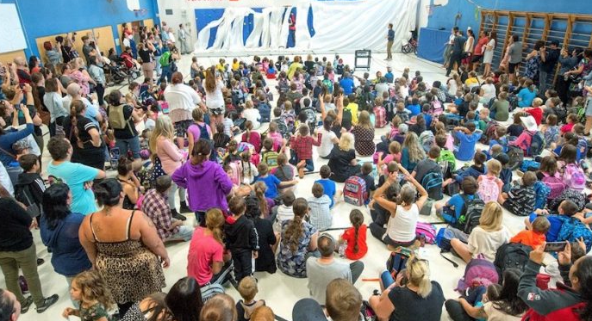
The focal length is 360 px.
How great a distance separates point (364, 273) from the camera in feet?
12.3

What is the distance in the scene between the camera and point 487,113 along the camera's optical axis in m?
7.02

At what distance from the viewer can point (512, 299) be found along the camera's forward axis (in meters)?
2.49

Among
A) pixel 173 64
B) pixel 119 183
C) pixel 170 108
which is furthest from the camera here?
pixel 173 64

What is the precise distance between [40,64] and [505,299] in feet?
39.8

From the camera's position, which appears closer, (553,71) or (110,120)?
(110,120)

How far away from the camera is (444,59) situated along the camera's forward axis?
47.6ft

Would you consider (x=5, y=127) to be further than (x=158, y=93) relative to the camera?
No

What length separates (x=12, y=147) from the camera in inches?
165

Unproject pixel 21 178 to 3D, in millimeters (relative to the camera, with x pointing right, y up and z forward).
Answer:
(-2566, -169, 3376)

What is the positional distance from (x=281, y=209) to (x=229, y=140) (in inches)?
88.6

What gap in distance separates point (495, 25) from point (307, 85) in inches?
295

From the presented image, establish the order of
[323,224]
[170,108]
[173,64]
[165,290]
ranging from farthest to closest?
[173,64] → [170,108] → [323,224] → [165,290]

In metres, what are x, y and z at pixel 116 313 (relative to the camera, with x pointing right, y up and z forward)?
(-1.59, -1.36, 3.19)

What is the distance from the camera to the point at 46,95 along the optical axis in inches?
203

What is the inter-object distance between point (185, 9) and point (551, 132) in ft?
58.7

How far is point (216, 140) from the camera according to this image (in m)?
5.65

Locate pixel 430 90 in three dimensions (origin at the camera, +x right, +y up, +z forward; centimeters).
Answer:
(303, 158, 811)

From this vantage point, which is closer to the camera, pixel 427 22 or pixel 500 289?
pixel 500 289

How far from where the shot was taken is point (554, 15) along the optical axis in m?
10.1

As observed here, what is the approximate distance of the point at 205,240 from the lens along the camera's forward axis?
117 inches

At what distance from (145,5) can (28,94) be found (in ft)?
51.7

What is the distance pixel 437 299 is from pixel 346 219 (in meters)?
2.25
